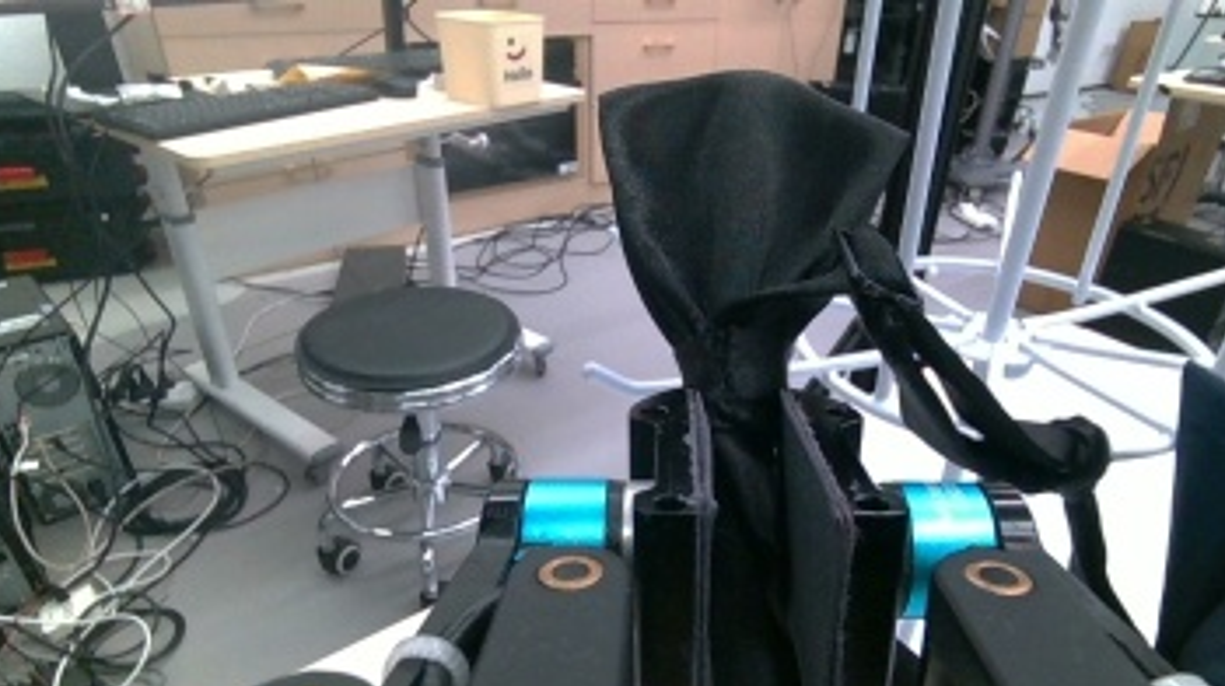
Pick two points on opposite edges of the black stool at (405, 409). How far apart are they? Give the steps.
Actual size ≈ 43.7 cm
Edges: (402, 536), (409, 284)
Apparent size = √((409 - 402)² + (536 - 284)²) = 252 px
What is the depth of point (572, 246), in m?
2.568
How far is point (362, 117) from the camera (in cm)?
125.8
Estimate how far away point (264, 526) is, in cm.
135.4
